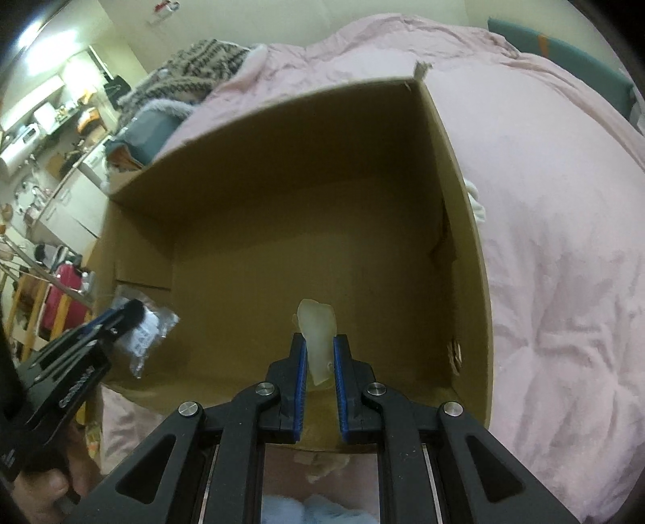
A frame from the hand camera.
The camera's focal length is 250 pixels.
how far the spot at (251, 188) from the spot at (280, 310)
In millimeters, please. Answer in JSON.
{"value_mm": 114}
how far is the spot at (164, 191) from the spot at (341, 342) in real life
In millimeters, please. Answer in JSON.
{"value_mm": 203}
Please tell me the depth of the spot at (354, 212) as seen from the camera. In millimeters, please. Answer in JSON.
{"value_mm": 203}
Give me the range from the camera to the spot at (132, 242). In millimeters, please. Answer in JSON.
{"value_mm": 201}
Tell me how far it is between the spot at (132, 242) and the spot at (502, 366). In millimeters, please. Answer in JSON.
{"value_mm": 357}
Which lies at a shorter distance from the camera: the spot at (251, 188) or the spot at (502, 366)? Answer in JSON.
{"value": "spot at (502, 366)"}
